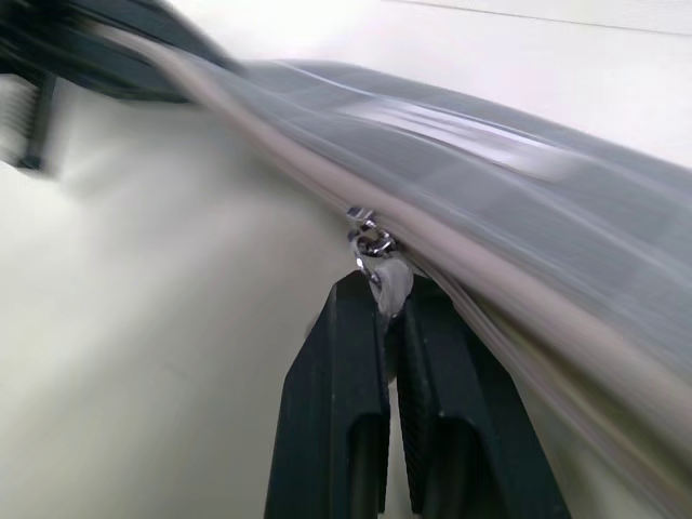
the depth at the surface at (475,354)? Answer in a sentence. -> The image puts the surface at (475,354) at a depth of 6.6 centimeters.
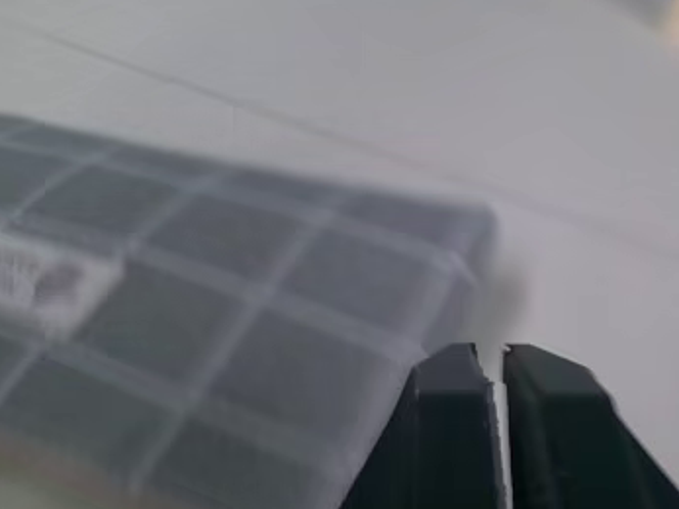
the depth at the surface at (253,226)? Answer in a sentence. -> The image puts the surface at (253,226) at a depth of 23.5 centimeters.
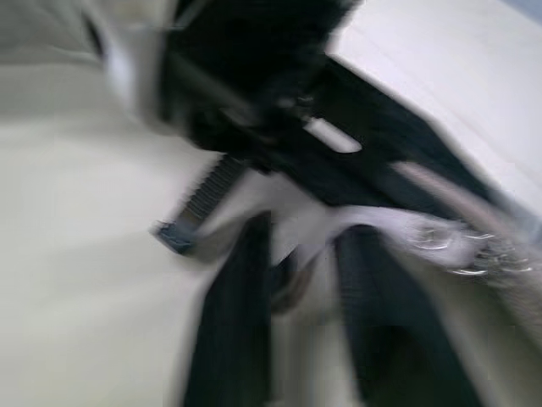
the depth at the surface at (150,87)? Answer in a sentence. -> The image puts the surface at (150,87) at a depth of 8.7 centimeters.
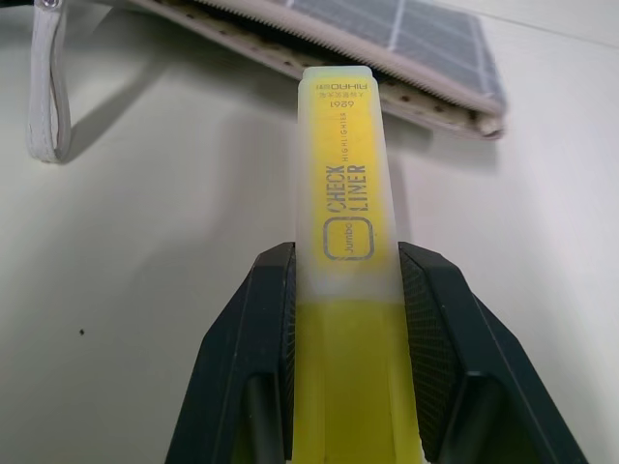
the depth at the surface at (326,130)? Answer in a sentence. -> The image puts the surface at (326,130) at a depth of 10.9 centimeters.
